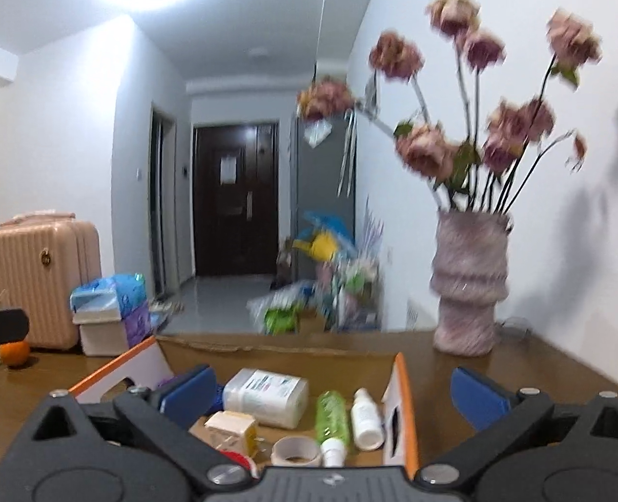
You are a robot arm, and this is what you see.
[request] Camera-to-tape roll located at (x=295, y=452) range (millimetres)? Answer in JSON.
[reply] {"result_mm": 302}
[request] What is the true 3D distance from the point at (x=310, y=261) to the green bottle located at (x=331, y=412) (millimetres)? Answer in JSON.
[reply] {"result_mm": 2812}
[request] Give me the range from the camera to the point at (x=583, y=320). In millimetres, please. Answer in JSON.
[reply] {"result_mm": 481}
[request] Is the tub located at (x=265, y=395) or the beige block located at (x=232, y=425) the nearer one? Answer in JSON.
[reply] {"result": "beige block"}
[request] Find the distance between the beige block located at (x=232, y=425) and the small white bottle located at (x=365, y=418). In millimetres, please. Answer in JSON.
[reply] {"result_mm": 133}
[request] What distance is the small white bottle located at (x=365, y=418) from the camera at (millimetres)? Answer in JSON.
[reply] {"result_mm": 335}
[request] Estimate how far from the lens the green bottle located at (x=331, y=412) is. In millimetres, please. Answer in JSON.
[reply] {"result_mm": 346}
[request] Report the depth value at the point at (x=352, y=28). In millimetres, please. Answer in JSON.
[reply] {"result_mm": 2718}
